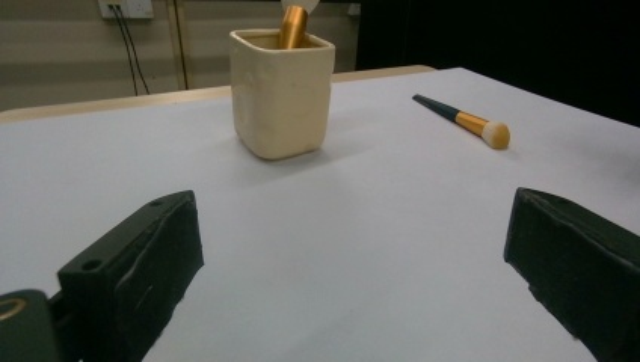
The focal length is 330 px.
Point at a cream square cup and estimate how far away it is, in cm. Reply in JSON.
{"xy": [281, 92], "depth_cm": 28.7}
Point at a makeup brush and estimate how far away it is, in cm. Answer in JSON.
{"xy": [293, 24], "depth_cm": 31.8}
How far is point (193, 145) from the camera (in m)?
0.343
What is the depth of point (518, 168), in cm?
37.1
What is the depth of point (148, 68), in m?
1.333
